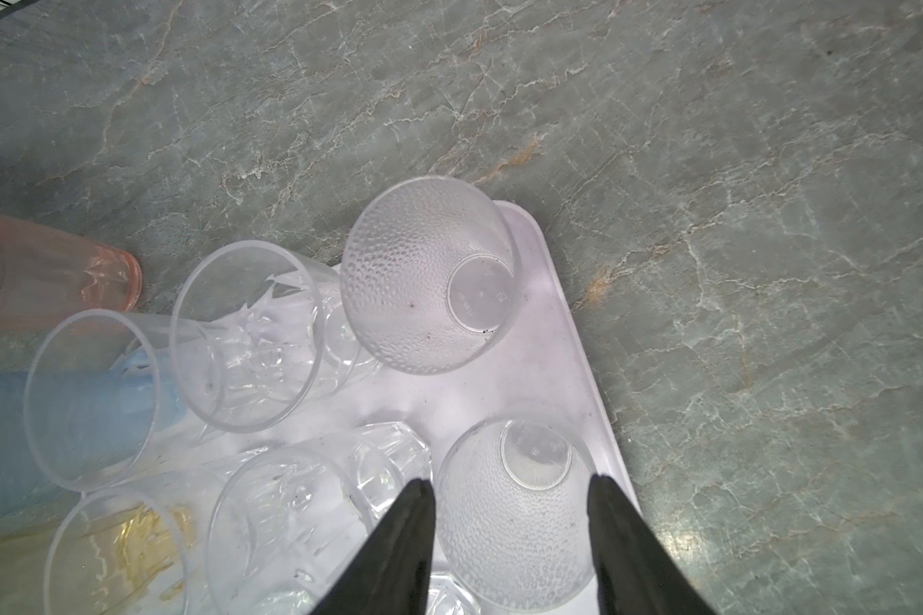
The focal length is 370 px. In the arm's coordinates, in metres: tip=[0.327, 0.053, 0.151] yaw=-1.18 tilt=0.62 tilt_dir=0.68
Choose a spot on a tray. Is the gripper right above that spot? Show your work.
Tray: pixel (563, 358)
Going straight down, the gripper lands at: (548, 400)
Error right in the image ~ 0.010 m
Error up in the image ~ 0.024 m
Image right, in the arm's axes = (cos(yaw), sin(yaw)) = (cos(-1.18), sin(-1.18)) = (0.381, -0.925)
Image up, in the arm's axes = (-sin(yaw), cos(yaw)) = (0.925, 0.381)
Move = error right * image right + error up * image up = 0.010 * (0.381, -0.925) + 0.024 * (0.925, 0.381) = (0.026, 0.000) m
New position = tip + move = (0.327, 0.053) + (0.026, 0.000) = (0.353, 0.053) m
Distance to move = sqrt(0.026**2 + 0.000**2) = 0.026 m
Lined up (within 0.02 m)? 0.026 >= 0.02, so no
